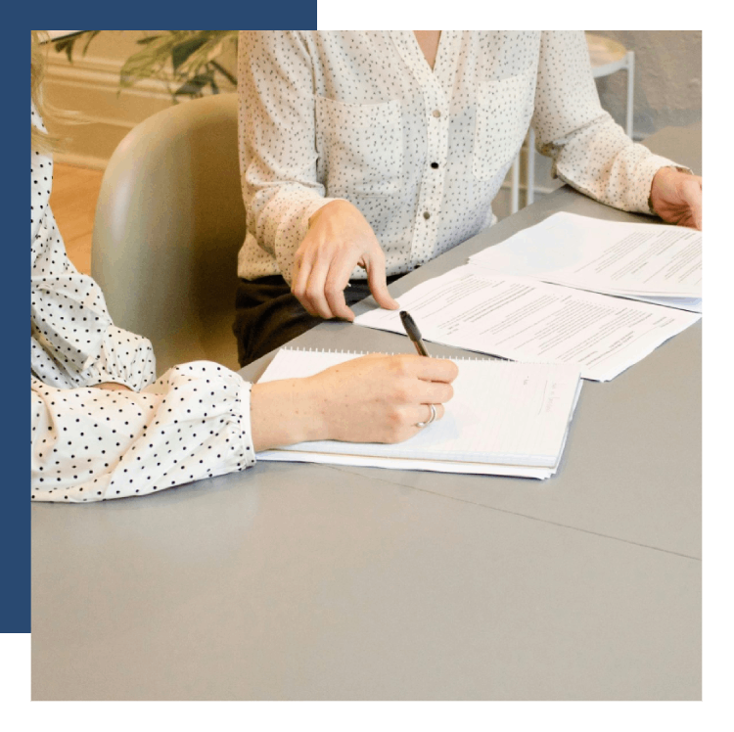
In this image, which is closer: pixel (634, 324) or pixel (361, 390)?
Pixel (361, 390)
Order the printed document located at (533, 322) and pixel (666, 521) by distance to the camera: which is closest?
Pixel (666, 521)
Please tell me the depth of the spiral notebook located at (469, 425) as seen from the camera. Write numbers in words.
One hundred six centimetres
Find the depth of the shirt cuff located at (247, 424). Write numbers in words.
One hundred three centimetres
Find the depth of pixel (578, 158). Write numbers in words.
One hundred sixty centimetres
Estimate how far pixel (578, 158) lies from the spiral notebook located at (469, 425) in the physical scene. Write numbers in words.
Sixty-four centimetres
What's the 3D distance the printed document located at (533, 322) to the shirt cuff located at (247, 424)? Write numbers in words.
Thirty-two centimetres
